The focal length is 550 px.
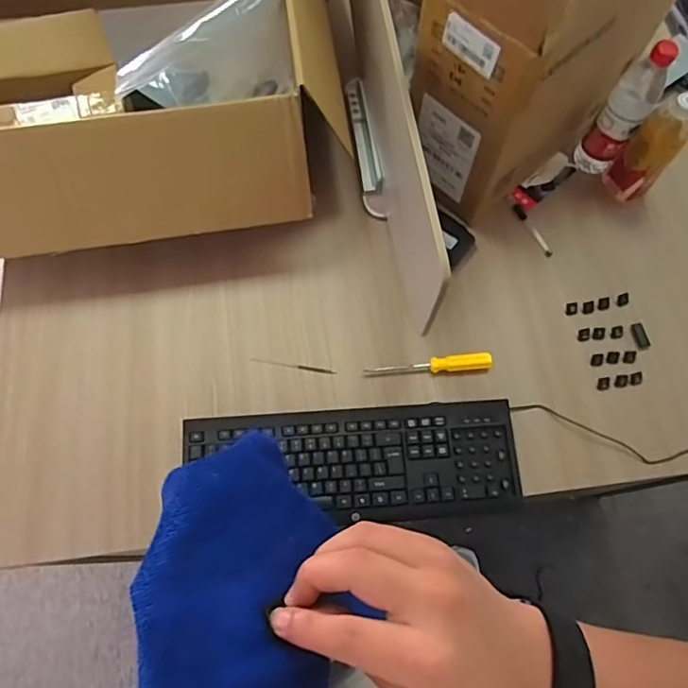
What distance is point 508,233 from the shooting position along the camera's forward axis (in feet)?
2.91

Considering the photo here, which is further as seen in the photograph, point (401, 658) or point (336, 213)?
point (336, 213)

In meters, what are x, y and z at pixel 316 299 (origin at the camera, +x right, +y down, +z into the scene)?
(-0.043, -0.069, 0.837)

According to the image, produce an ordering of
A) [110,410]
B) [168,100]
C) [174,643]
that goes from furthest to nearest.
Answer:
1. [110,410]
2. [168,100]
3. [174,643]

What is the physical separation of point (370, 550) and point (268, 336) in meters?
0.54

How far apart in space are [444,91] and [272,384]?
0.46 metres

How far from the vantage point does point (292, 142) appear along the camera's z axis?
70.7 centimetres

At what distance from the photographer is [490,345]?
81.2cm

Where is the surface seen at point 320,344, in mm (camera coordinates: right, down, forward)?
(-34, 1, 810)

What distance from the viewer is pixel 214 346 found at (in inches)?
31.32

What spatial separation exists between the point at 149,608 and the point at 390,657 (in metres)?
0.12

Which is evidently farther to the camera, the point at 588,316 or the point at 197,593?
the point at 588,316

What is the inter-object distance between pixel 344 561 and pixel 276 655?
2.44 inches

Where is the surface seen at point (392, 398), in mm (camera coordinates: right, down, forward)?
(69, 78, 782)

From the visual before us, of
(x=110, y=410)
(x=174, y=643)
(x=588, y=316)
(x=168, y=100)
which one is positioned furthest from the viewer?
(x=588, y=316)

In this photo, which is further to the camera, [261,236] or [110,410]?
[261,236]

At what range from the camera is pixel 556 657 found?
310mm

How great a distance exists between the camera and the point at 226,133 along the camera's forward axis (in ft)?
2.29

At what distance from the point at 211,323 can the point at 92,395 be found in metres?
0.19

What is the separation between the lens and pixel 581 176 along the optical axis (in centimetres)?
93.2

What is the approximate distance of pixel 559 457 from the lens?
2.495 ft

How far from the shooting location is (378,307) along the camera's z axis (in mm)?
838

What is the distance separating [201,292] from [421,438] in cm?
39.0
